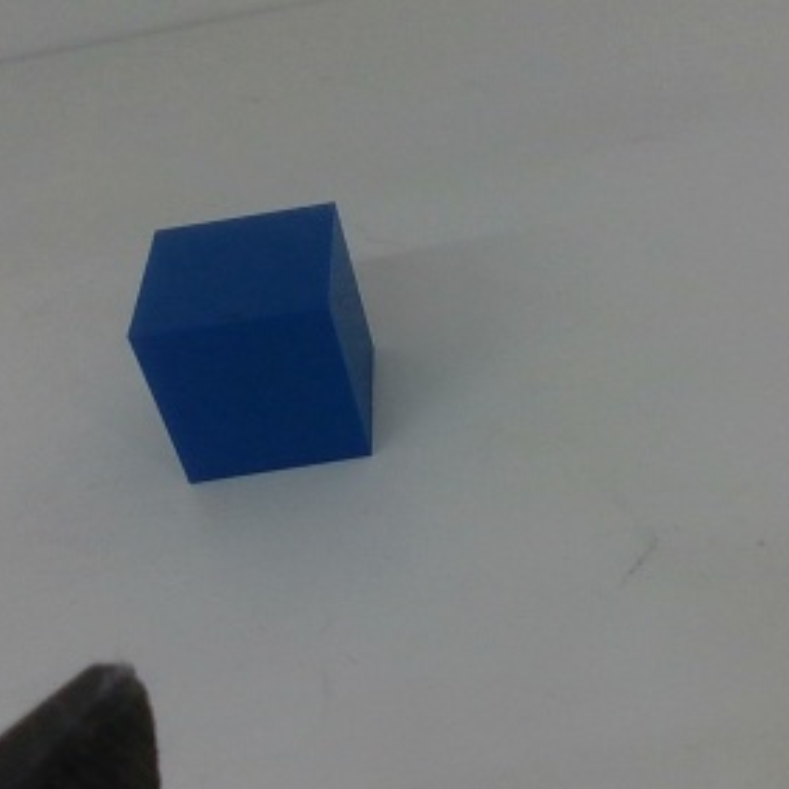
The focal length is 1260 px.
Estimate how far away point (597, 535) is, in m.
0.31
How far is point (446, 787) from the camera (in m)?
0.26
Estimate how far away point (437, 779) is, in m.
0.26
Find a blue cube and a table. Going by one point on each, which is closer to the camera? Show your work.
Blue cube: at (250, 342), depth: about 31.6 cm
Table: at (754, 331), depth: about 36.1 cm
Compare the depths: 31.6 < 36.1
Closer: blue cube
